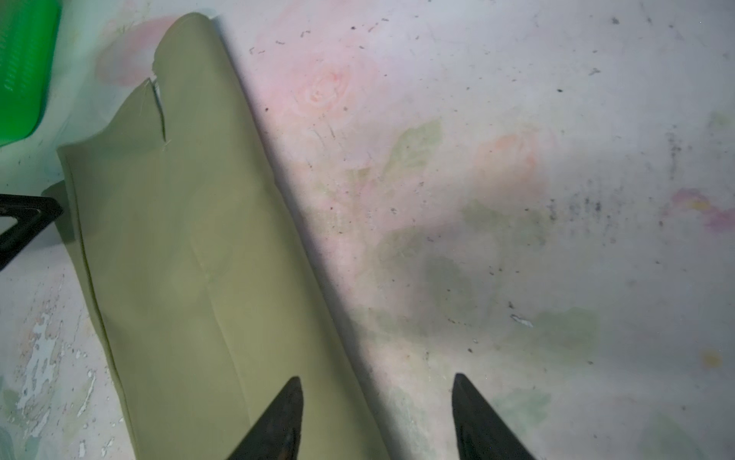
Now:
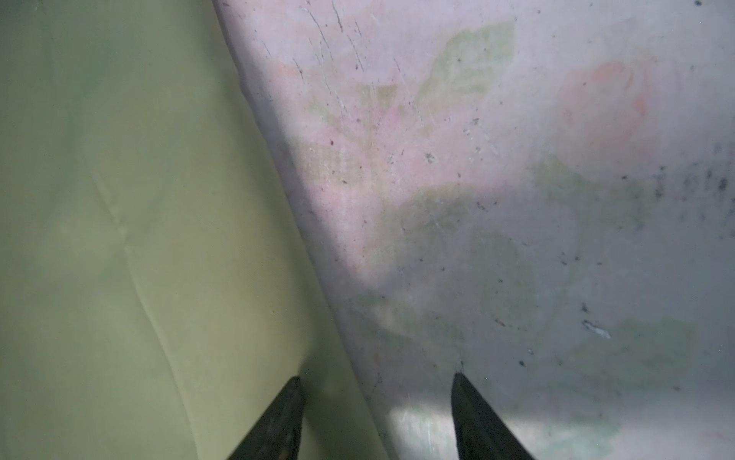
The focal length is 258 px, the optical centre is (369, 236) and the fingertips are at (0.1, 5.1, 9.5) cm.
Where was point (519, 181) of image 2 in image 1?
[454, 220]
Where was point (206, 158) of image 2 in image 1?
[255, 226]
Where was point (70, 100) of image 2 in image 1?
[181, 201]
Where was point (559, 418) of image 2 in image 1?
[503, 392]
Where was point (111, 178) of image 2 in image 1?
[202, 244]
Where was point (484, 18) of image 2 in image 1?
[421, 119]
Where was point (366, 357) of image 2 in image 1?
[361, 352]
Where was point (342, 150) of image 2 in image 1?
[338, 212]
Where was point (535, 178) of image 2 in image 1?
[465, 217]
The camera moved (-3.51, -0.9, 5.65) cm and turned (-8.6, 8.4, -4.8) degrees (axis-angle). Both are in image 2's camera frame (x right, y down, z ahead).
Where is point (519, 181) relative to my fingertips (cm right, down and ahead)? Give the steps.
In image 1: (454, 220)
Lens distortion: small
Without the rotation = (454, 220) rotated by (8.6, -8.4, 4.8) degrees = (417, 187)
Parallax in x = 417 − 519 = -102 px
Pixels from centre = 417 − 369 = 48 px
Depth = (focal length × move right − pixels from centre × move ahead) ÷ parallax = (258 × (-3.51) − 48 × 5.65) ÷ (-102) = (-905.58 − 271.2) ÷ (-102) = -1176.78 ÷ (-102) = 11.5 cm
Right of the camera ≈ 6.6 cm
Down from the camera ≈ -2.3 cm
Offset = (right, down, depth) − fingertips = (6.6, -2.3, 11.5) − (0.1, 5.1, 9.5) = (6.5, -7.4, 2.0) cm
Between the fingers? no
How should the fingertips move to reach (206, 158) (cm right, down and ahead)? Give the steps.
In image 1: (255, 226)
Lens distortion: small, but non-square pixels can throw off triangulation
Depth by eye ≈ 12.3 cm
Right of the camera ≈ -7.8 cm
Down from the camera ≈ -3.5 cm
Offset = (right, down, depth) − fingertips = (-7.8, -3.5, 12.3) − (0.1, 5.1, 9.5) = (-7.9, -8.6, 2.8) cm
Between the fingers? no
